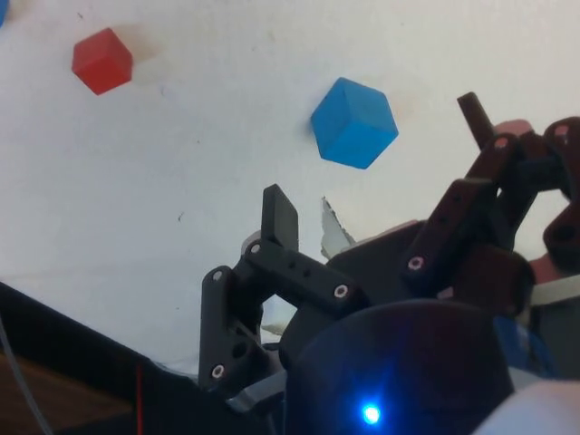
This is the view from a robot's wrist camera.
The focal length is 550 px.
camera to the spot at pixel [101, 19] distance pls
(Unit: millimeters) 386 mm
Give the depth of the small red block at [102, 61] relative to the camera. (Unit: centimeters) 37.9 cm
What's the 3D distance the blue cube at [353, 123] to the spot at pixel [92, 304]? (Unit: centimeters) 45.3 cm
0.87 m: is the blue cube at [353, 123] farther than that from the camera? no
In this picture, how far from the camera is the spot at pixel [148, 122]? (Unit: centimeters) 47.1 cm
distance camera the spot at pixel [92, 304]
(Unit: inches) 28.3 in
